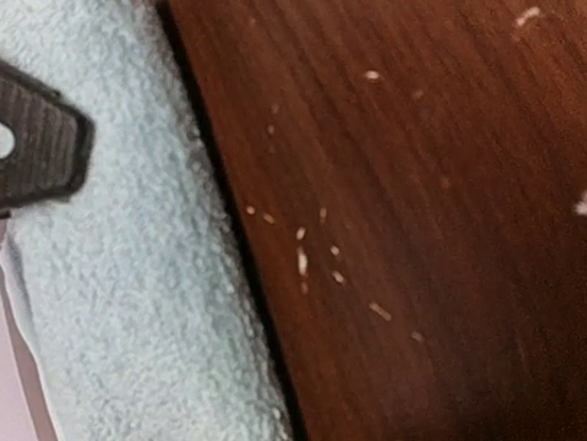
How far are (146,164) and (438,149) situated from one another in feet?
0.172

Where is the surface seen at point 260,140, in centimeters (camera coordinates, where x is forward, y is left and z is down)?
(9.0, 0.6, -1.5)

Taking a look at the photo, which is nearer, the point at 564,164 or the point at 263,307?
the point at 564,164

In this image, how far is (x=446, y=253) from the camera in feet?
0.207

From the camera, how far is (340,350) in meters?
0.080

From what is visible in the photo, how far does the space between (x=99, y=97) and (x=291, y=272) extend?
0.164 feet

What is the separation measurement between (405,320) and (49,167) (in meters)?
0.067

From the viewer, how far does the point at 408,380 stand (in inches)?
2.72

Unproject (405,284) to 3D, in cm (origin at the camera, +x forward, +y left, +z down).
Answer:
(6.9, -1.6, 0.9)

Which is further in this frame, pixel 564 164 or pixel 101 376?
pixel 101 376

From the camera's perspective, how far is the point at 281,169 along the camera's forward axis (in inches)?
3.42

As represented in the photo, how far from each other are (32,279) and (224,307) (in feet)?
0.132

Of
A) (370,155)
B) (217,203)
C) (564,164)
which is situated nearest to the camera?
(564,164)

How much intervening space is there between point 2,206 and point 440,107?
0.259 ft

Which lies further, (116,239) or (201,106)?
(201,106)

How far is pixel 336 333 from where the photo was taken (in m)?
0.080

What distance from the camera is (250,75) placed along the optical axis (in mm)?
91

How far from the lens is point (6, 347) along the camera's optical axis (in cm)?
46.4

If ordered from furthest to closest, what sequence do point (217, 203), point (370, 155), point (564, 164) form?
point (217, 203), point (370, 155), point (564, 164)

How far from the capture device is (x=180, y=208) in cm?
8.6

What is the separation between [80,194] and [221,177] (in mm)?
30

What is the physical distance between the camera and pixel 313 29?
7.7cm

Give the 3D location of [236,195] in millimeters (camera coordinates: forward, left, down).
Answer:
(98, 12, -5)
